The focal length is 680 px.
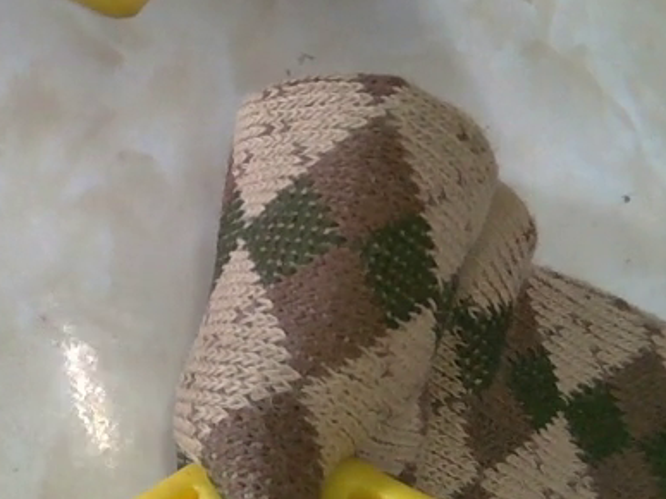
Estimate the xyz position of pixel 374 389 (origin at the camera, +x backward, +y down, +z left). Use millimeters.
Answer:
(-86, 18, -5)

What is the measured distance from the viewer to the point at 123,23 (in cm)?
13.8

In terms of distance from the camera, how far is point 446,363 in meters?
0.114

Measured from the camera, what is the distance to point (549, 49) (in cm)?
17.4

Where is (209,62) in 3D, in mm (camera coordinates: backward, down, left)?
(-141, -39, 26)

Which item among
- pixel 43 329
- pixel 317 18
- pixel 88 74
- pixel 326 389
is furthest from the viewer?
pixel 317 18

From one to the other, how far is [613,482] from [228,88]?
4.08 inches

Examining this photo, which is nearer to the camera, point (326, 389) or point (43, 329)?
point (326, 389)

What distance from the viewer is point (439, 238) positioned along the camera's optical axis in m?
0.095

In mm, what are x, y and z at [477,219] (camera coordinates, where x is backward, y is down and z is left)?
(-104, -4, -21)

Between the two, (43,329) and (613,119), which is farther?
(613,119)

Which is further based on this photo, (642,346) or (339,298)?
(642,346)

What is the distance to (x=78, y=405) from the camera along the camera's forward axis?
0.353ft

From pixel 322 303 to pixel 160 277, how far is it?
4.6 cm

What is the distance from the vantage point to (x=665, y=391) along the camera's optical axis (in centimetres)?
13.4

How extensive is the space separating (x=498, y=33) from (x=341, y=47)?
0.042 m

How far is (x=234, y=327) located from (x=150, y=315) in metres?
0.037

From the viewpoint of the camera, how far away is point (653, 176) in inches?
6.61

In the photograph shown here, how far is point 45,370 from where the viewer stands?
0.354 feet

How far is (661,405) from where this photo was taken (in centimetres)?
13.3

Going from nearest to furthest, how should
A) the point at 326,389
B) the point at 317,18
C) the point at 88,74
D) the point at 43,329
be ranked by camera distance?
the point at 326,389 → the point at 43,329 → the point at 88,74 → the point at 317,18

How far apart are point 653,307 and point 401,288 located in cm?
8.7

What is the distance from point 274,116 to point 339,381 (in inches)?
1.62
